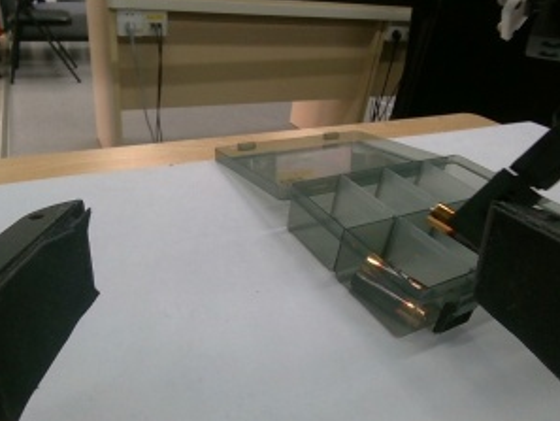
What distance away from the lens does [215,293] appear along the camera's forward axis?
263 millimetres

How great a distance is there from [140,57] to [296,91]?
2.344ft

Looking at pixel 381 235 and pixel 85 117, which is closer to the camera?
pixel 381 235

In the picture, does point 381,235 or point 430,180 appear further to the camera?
point 430,180

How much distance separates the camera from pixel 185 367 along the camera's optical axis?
211 millimetres

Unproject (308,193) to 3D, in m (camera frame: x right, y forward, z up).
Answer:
(0.022, 0.335, 0.014)

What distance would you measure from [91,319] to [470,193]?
12.31 inches

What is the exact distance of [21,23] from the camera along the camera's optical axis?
2.918 meters

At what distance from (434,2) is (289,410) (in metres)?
1.668

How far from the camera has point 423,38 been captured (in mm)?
1606

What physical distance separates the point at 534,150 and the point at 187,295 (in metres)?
0.201

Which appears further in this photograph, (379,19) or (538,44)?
(379,19)

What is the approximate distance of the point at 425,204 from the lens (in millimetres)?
340

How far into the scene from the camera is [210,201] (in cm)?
35.9

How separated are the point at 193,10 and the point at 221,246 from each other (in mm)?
1370

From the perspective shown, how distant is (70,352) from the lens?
0.672 feet

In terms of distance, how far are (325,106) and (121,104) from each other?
1.057 m

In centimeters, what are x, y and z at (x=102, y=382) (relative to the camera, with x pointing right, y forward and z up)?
(-8.8, 19.4, -8.5)

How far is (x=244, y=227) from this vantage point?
33.2 centimetres

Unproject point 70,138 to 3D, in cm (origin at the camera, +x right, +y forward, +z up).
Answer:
(-108.8, 202.7, 37.3)

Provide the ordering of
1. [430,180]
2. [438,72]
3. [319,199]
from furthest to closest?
[438,72], [430,180], [319,199]

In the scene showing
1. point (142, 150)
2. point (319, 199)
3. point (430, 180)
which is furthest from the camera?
point (142, 150)

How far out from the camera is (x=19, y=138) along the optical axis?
6.473ft
